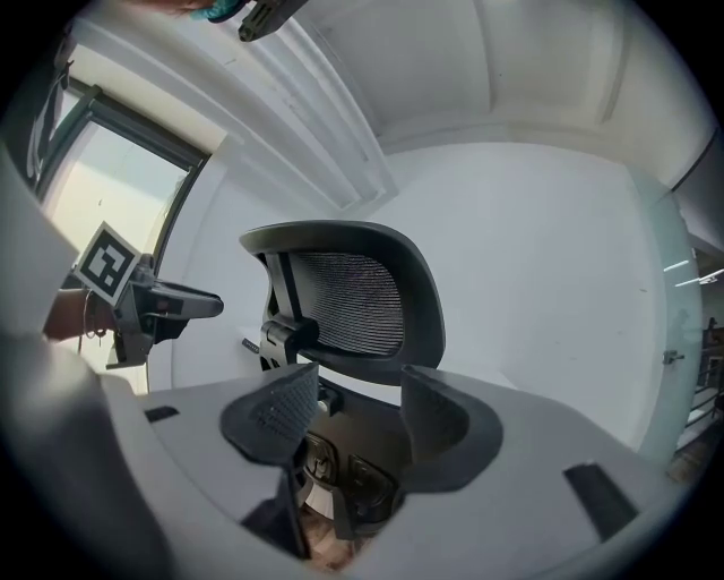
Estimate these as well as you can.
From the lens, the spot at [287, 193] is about 98.5 cm away.
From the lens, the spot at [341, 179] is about 117.3 cm away.
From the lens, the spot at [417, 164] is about 117.5 cm away.
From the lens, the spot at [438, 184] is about 105.7 cm away.
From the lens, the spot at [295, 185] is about 102.6 cm away.
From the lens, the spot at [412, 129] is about 144.8 cm away.
